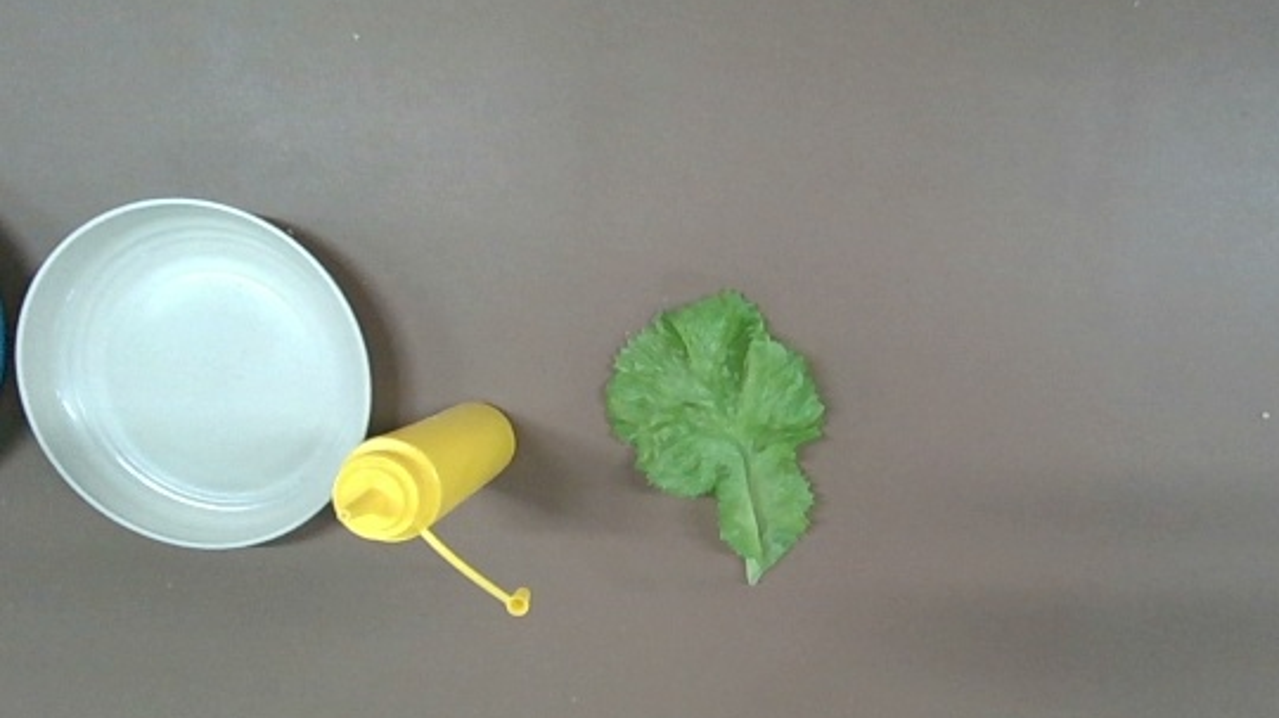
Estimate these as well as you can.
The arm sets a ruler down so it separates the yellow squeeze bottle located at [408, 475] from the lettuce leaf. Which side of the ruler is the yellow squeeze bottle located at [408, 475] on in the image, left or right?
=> left
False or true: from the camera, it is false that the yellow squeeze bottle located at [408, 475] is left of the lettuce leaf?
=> false
